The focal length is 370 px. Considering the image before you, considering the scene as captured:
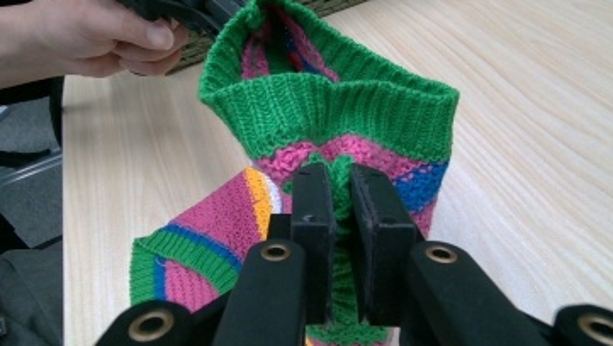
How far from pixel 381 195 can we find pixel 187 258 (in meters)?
0.171

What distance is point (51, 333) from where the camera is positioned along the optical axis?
32.5 cm

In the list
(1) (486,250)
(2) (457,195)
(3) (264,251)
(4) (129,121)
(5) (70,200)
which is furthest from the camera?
(4) (129,121)

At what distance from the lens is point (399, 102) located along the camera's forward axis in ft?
0.331

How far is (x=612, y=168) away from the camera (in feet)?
0.792

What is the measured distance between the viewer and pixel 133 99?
0.356 m

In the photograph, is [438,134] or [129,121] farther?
[129,121]

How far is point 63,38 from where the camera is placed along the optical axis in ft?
0.809

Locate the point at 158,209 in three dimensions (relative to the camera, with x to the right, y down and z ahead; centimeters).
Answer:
(-11.1, 2.7, 27.5)

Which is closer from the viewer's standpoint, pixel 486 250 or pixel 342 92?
pixel 342 92

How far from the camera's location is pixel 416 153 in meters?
0.110

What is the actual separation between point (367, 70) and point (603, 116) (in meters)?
0.241

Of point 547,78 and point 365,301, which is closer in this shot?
point 365,301

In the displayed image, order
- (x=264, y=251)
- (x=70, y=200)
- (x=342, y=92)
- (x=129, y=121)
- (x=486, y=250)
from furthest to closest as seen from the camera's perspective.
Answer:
1. (x=129, y=121)
2. (x=70, y=200)
3. (x=486, y=250)
4. (x=342, y=92)
5. (x=264, y=251)

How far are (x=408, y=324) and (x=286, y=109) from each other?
61mm

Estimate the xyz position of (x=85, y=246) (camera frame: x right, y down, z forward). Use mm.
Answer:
(-160, 53, 264)

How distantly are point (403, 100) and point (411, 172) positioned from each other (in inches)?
0.89

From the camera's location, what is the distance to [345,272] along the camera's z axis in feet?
0.313

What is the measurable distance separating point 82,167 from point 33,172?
3.977 ft

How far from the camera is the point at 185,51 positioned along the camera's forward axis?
0.360 metres

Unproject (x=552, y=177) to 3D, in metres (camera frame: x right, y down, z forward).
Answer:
(0.162, 0.003, 0.244)

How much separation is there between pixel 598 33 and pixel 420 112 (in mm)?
326

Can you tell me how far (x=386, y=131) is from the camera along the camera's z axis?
0.110 meters
